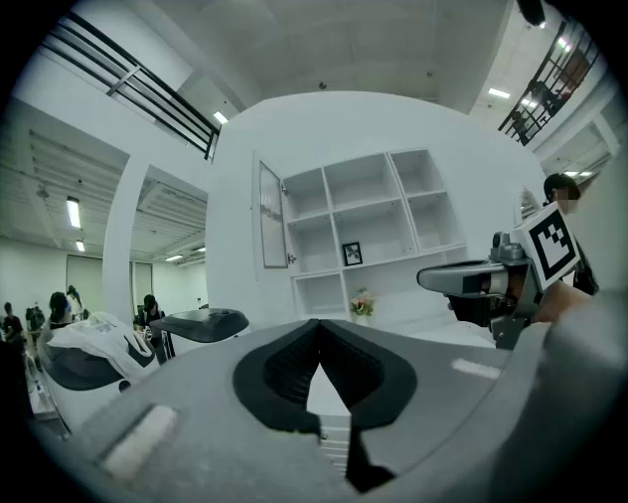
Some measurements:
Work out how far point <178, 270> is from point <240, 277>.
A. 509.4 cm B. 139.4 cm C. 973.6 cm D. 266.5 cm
A
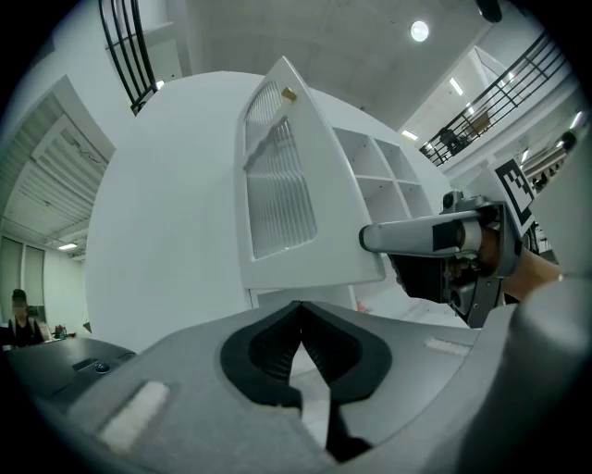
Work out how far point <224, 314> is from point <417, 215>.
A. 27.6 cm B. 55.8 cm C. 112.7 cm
C
